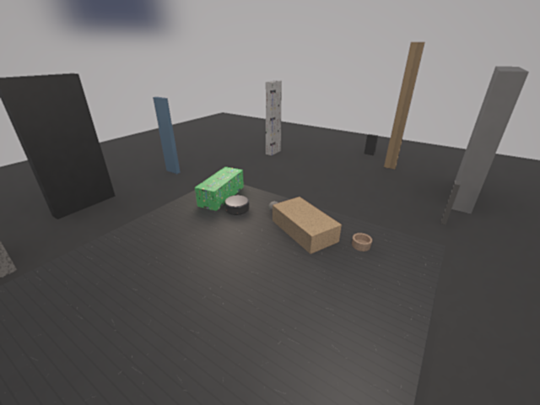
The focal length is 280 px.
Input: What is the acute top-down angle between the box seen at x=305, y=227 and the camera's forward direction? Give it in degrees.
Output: around 31 degrees
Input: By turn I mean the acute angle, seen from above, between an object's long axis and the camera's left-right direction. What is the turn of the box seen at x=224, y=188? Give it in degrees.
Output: around 67 degrees
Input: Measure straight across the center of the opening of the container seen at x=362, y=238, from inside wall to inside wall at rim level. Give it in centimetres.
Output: around 4 cm
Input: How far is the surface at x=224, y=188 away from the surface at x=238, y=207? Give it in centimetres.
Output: around 11 cm
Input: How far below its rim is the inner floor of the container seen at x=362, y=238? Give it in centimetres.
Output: around 2 cm
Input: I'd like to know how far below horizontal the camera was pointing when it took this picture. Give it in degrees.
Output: around 29 degrees
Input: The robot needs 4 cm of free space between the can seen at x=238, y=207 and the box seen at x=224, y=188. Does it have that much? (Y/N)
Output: N
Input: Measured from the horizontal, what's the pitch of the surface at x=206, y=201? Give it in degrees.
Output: around 90 degrees
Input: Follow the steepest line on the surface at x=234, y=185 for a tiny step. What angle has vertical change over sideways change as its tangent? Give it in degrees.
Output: around 90 degrees
